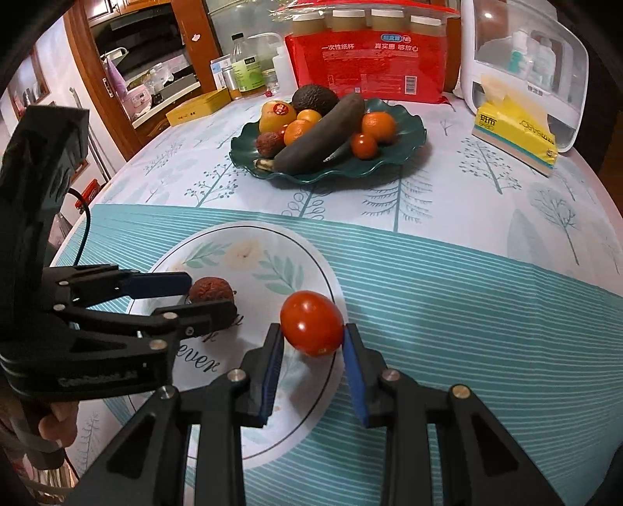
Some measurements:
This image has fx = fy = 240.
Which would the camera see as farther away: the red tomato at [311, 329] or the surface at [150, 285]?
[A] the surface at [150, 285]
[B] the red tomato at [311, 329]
[A] the surface at [150, 285]
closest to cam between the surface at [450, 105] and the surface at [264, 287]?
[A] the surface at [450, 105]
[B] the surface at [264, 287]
[B] the surface at [264, 287]
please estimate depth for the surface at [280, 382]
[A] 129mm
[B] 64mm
[A] 129mm
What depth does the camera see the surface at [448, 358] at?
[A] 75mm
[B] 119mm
[B] 119mm
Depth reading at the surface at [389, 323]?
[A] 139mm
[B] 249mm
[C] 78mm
[A] 139mm
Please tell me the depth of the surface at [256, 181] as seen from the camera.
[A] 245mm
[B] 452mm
[A] 245mm
